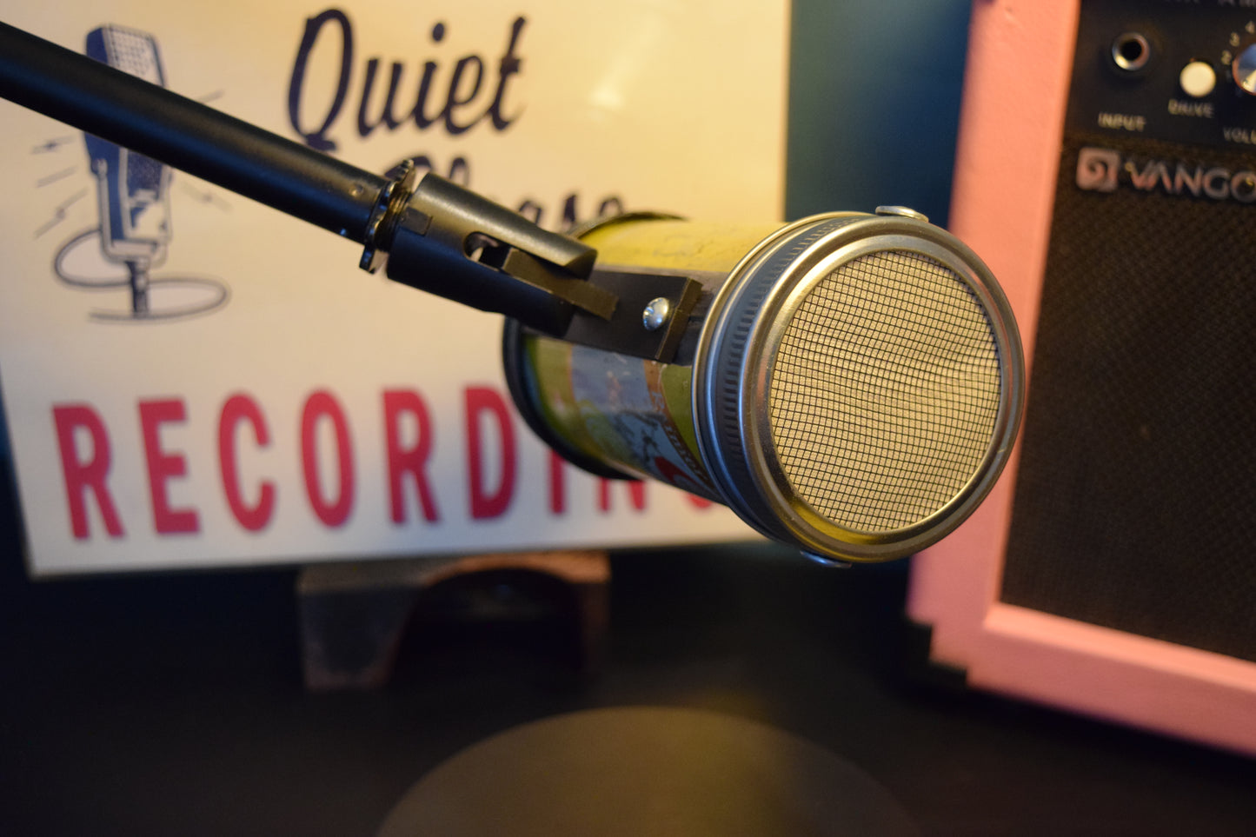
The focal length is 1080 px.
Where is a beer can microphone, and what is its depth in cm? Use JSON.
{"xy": [798, 380], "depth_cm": 21.9}
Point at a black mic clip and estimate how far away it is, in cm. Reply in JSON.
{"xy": [518, 269], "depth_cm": 24.4}
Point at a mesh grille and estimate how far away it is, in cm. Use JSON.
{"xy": [885, 392], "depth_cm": 22.8}
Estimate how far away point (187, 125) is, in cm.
23.6
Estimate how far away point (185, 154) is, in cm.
23.9
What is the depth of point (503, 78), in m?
0.356
